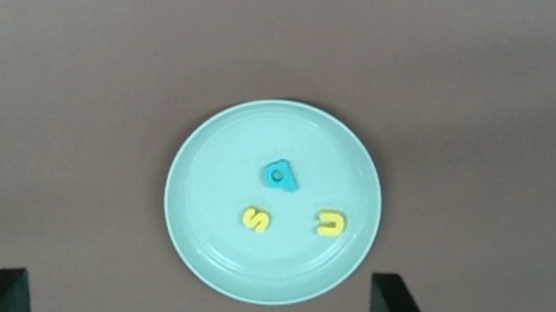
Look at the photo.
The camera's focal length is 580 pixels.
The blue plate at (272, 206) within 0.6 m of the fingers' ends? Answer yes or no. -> yes
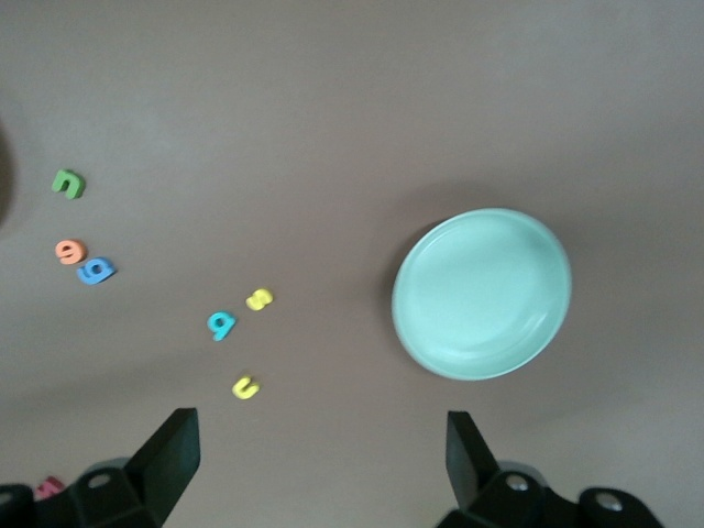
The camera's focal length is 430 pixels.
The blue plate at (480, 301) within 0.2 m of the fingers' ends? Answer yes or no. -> no
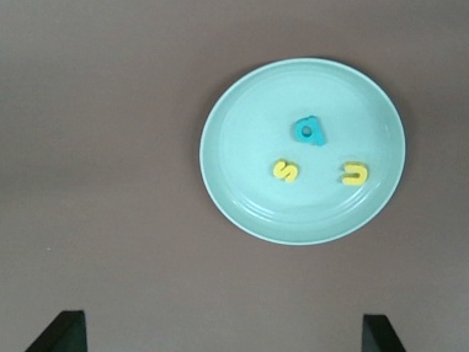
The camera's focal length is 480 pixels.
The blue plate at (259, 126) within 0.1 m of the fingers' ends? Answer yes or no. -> no
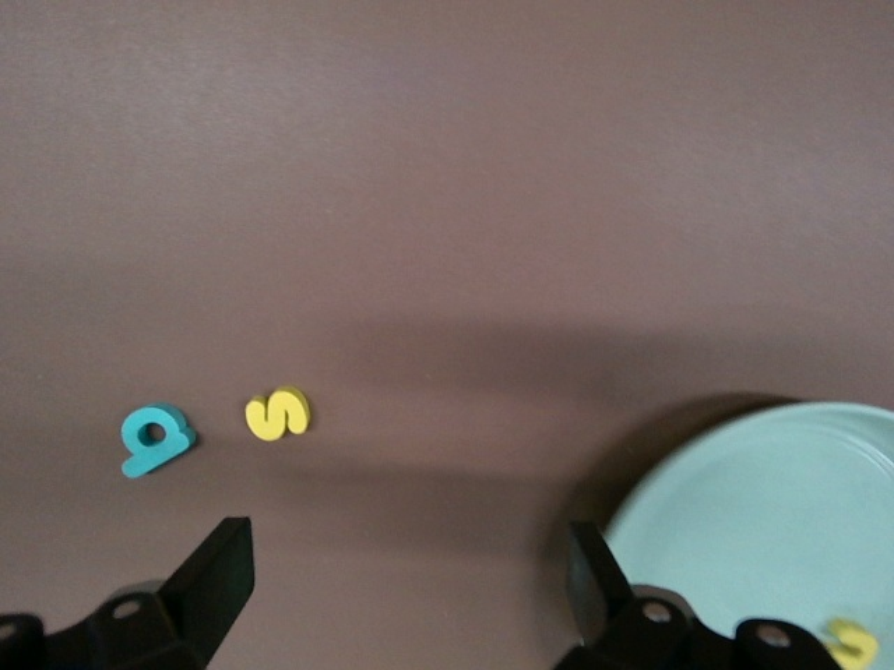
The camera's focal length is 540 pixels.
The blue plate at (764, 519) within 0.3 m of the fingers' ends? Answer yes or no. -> yes
